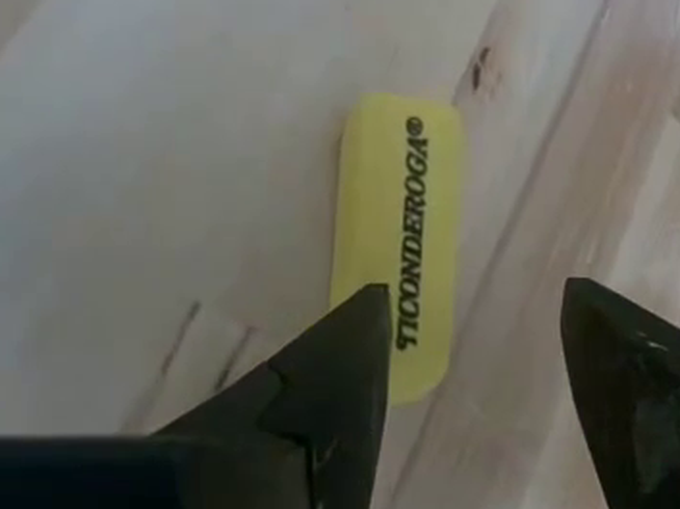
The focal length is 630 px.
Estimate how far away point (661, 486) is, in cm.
7.3
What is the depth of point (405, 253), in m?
0.119
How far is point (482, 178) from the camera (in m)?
0.138
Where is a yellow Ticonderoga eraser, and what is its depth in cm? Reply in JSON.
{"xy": [403, 143], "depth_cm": 11.9}
